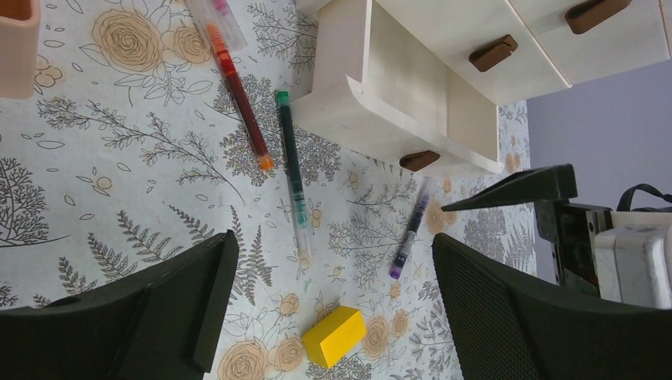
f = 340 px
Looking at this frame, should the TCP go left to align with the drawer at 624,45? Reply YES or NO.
NO.
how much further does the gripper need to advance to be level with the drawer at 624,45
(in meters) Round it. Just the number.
0.20
